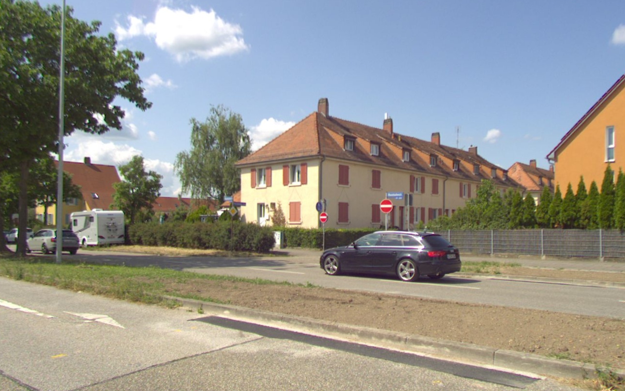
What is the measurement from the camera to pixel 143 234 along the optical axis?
34.8 metres

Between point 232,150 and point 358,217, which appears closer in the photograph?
point 358,217

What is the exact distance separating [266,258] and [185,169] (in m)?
25.4

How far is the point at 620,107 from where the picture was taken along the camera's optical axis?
31369 mm

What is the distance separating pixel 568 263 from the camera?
1923 cm

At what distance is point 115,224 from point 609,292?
3312 cm

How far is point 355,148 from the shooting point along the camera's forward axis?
127ft

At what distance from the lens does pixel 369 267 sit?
14362 millimetres

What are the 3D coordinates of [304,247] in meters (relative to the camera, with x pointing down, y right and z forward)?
(3.18, -0.51, 30.21)

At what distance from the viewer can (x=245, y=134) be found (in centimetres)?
5265

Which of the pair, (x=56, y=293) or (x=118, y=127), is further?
(x=118, y=127)

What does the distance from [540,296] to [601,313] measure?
2526mm

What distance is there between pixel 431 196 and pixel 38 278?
37587 mm

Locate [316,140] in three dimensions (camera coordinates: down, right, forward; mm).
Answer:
(-3935, 271, 35563)

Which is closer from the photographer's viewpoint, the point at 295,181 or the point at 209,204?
the point at 295,181

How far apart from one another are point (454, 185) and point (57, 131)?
37813mm

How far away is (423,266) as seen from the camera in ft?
43.4

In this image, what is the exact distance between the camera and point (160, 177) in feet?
128

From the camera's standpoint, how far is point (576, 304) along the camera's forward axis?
9.22 metres

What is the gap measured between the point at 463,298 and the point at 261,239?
17315mm

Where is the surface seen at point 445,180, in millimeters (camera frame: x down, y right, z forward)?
(-1382, 12856, 47114)

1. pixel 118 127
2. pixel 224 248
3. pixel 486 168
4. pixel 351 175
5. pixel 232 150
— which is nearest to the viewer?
pixel 118 127

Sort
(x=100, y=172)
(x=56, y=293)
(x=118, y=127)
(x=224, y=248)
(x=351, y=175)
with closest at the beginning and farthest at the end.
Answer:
(x=56, y=293) → (x=118, y=127) → (x=224, y=248) → (x=351, y=175) → (x=100, y=172)
